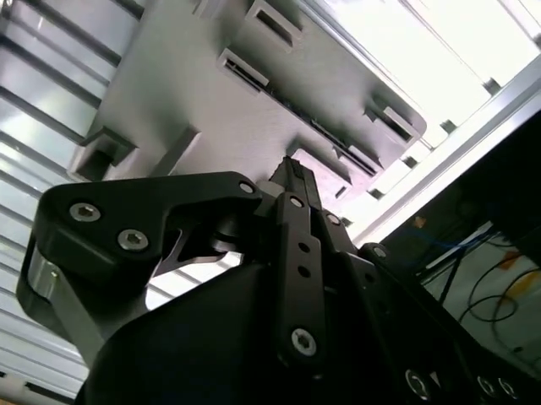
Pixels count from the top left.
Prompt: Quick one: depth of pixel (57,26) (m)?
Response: It's 0.238 m away.

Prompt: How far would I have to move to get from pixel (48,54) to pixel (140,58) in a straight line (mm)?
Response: It's about 73 mm.

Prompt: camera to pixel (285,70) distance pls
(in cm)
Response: It's about 24.1 cm away.

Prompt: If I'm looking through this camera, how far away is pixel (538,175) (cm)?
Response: About 90.0 cm.

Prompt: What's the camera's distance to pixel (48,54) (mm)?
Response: It's 249 mm away.

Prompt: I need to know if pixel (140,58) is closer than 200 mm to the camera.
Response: nope

